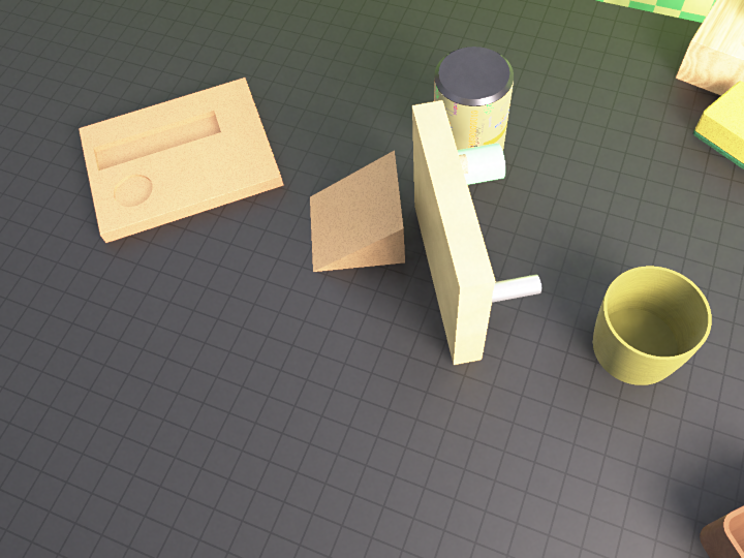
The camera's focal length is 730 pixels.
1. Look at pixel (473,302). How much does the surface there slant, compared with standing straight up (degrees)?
0 deg.
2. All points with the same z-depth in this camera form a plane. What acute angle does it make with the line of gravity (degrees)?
61 deg.
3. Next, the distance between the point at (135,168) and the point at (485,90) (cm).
37.3 centimeters.
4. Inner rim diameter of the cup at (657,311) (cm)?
8.0 centimeters.
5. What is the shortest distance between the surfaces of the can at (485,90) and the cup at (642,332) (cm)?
19.1 centimeters.
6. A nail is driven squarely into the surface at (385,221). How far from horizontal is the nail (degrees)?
55 deg.
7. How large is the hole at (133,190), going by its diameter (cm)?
4.1 centimeters.
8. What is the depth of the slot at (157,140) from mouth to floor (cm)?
0.8 centimeters.
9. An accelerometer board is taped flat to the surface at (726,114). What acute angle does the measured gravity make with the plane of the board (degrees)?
90 deg.
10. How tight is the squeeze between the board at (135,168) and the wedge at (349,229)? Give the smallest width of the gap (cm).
3.3 centimeters.
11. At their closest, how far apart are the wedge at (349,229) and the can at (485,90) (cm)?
5.5 centimeters.
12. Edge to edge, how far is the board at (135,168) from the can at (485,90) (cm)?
16.4 centimeters.
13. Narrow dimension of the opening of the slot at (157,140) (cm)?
3.3 centimeters.
